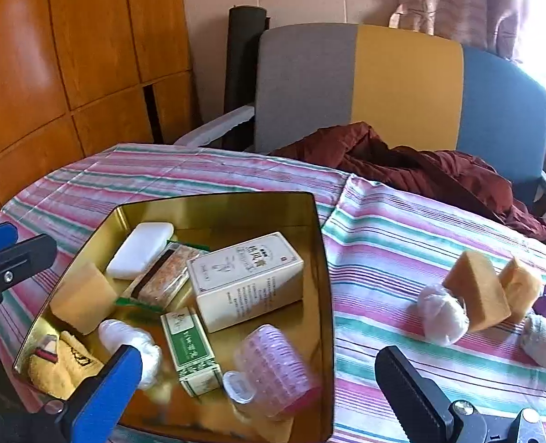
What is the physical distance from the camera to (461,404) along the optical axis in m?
0.057

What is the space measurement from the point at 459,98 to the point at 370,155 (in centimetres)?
48.9

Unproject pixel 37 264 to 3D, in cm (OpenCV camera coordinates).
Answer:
(-11.7, 1.6, 10.2)

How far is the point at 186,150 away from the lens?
2.143 ft

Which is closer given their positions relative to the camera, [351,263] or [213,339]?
[213,339]

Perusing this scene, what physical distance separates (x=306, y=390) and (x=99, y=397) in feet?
0.427

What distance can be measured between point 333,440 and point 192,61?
5.365 ft

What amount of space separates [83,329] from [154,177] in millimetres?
375

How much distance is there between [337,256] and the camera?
335mm

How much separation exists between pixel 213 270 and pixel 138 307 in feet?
0.368

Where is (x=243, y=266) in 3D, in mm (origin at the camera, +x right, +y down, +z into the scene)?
(-25, 38, 237)

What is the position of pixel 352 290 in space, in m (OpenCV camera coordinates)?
(0.083, 0.070, 0.278)

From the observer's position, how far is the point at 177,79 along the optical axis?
1.243m

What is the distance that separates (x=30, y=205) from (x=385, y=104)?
3.631ft

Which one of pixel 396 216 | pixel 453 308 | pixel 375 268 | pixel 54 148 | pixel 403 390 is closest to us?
pixel 403 390

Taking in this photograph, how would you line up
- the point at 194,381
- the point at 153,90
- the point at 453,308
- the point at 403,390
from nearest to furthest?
the point at 403,390 → the point at 194,381 → the point at 453,308 → the point at 153,90

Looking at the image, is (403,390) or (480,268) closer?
(403,390)

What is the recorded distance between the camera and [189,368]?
172 mm

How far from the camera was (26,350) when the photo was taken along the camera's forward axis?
163 mm

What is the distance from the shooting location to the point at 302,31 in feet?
2.889

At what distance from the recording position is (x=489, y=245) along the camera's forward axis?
1.106 feet

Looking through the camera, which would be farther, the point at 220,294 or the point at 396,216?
the point at 396,216

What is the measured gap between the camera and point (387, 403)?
0.175 metres
